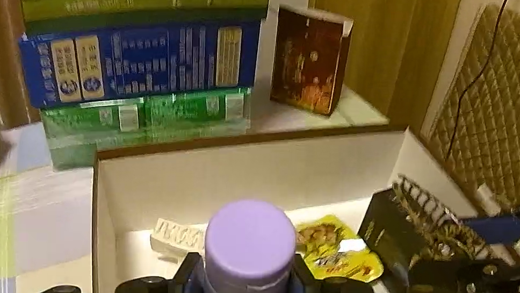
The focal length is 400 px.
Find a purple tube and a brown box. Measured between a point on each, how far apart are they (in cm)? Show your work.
Purple tube: pixel (248, 236), depth ≈ 11.6 cm
Brown box: pixel (311, 49), depth ≈ 57.2 cm
Offset across the image ≈ 21.6 cm
Depth offset = 57.2 - 11.6 = 45.6 cm
Straight-line distance = sqrt(offset across the image^2 + depth offset^2) = sqrt(21.6^2 + 45.6^2) = 50.5 cm
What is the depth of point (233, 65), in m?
0.472
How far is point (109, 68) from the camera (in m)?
0.431
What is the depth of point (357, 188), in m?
0.479
